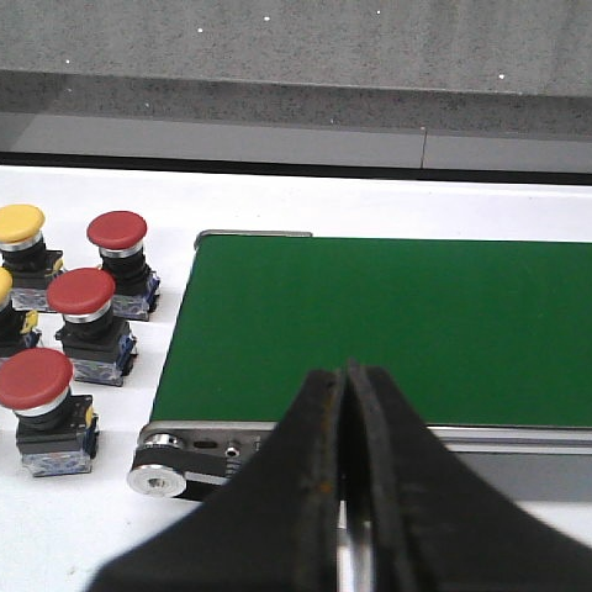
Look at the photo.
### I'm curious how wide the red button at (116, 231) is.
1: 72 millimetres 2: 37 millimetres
2: 37 millimetres

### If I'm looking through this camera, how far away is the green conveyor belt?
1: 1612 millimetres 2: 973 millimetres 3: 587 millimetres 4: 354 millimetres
4: 354 millimetres

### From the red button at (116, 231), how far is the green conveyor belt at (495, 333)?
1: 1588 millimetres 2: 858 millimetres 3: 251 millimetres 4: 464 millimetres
3: 251 millimetres

